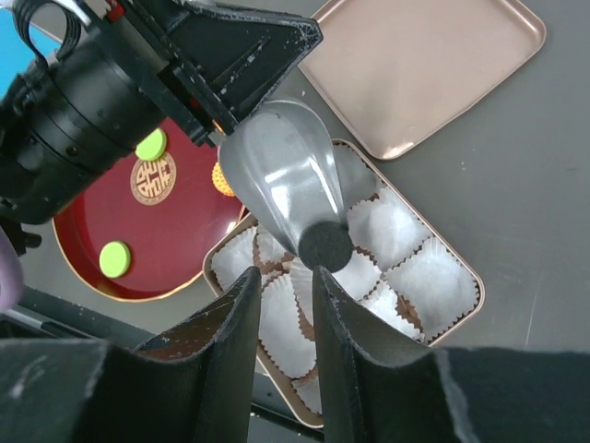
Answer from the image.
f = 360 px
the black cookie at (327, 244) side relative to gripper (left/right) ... right
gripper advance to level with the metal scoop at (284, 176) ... 10.2 cm
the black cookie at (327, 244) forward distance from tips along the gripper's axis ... 7.0 cm
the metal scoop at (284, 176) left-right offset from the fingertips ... left by 0.3 cm
